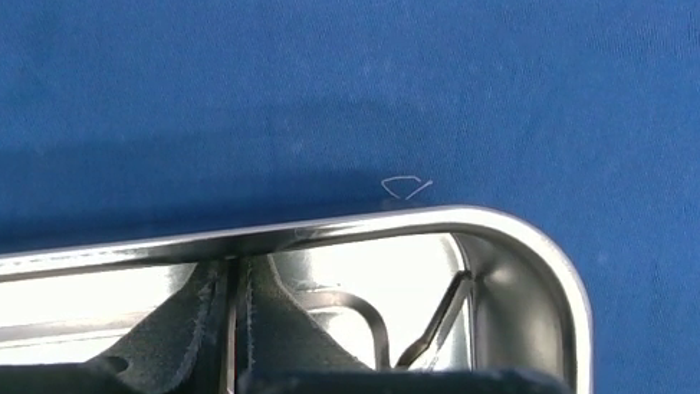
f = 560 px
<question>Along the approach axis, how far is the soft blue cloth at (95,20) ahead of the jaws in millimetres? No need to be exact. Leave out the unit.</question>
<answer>39</answer>
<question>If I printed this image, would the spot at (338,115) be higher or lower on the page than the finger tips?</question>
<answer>higher</answer>
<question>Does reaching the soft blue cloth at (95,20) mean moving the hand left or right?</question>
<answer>left</answer>
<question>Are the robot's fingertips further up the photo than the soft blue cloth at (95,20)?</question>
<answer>no</answer>
